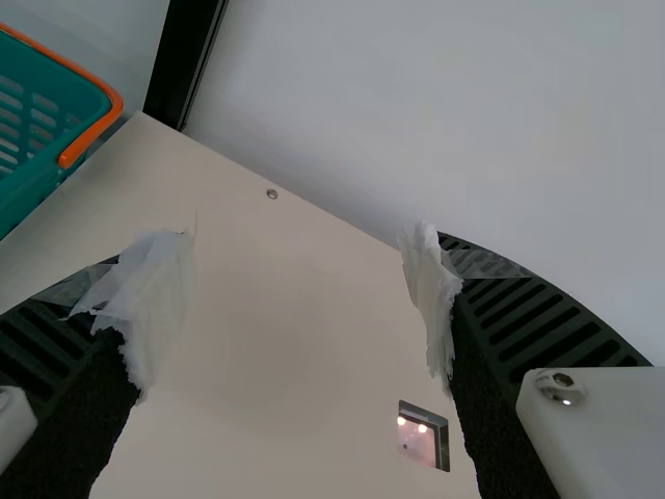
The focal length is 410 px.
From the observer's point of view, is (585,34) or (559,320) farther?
(585,34)

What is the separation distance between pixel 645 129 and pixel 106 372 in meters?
0.547

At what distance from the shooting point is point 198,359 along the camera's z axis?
0.329 metres

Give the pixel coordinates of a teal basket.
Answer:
[35,125]

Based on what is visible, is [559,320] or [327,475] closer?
[559,320]

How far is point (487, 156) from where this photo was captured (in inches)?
19.12

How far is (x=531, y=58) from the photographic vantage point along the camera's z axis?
41.0 centimetres

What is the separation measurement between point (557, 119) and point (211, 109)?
40.1 cm

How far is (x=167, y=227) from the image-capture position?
0.386 meters

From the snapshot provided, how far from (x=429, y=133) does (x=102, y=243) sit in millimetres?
362

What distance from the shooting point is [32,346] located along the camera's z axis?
0.080 metres

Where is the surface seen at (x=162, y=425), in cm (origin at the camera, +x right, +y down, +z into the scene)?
(-12.3, 13.2, 28.9)

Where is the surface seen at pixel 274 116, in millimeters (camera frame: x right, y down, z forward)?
(-70, -151, 488)

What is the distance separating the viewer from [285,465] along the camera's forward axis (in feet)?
1.038

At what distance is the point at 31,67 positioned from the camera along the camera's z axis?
371 millimetres

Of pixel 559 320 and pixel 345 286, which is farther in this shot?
pixel 345 286

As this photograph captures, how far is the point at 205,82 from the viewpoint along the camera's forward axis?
18.51 inches

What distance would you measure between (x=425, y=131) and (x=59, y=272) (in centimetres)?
39.2
